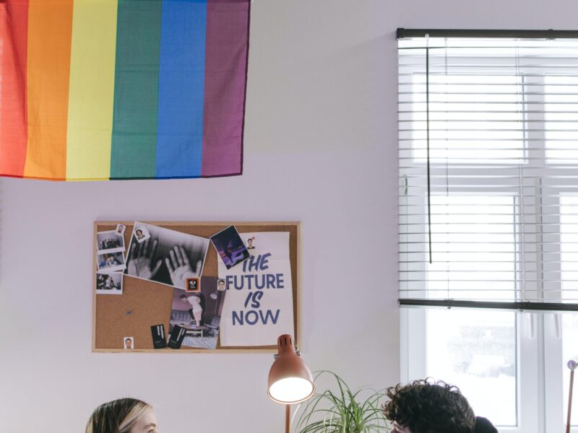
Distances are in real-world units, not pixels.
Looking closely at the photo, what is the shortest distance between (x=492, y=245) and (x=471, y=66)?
806 millimetres

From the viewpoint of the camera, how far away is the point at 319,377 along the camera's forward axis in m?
2.57

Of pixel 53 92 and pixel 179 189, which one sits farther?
pixel 179 189

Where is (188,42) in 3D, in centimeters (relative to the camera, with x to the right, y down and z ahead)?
(-37, -65, 222)

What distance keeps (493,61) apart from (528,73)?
16cm

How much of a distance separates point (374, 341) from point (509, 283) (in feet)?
2.16

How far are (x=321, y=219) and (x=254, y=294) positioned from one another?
0.44 metres

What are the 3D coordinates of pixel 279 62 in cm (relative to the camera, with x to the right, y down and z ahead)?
(-4, -69, 264)

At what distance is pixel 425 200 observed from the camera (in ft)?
8.84

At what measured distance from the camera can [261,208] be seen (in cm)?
261

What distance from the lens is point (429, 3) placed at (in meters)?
2.69

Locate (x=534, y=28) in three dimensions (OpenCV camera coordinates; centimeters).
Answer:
(110, -85, 268)

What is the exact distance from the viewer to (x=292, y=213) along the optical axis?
261 centimetres

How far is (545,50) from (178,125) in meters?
1.70

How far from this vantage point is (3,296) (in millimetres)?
2540

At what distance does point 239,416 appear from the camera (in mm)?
2541

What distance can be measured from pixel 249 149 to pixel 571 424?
1.92 metres

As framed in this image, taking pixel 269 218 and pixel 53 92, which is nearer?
pixel 53 92

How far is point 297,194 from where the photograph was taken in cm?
261

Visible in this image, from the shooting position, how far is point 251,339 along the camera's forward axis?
254 cm

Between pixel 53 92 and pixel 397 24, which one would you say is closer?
pixel 53 92
